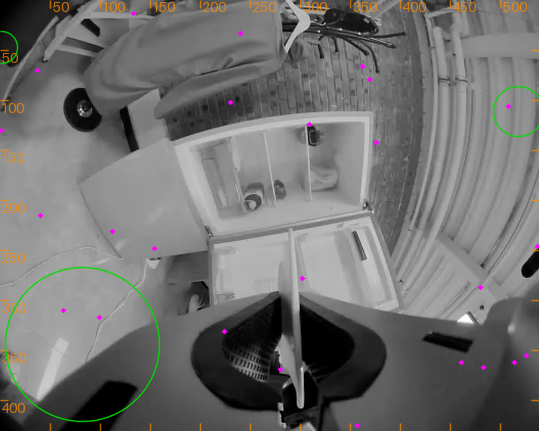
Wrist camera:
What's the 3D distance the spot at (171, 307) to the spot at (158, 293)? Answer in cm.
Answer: Approximately 19.2 cm.
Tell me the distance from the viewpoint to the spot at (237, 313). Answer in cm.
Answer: Approximately 7.8 cm.
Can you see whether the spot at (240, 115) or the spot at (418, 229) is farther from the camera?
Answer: The spot at (418, 229).
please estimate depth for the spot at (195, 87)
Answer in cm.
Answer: Approximately 50.0 cm.
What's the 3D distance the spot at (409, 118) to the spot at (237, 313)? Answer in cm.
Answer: Approximately 178.0 cm.
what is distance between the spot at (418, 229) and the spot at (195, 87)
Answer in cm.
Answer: Approximately 225.7 cm.
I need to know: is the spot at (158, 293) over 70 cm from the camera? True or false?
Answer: True.
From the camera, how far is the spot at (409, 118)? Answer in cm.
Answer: Approximately 92.5 cm.
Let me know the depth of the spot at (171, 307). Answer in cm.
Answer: Approximately 106.5 cm.
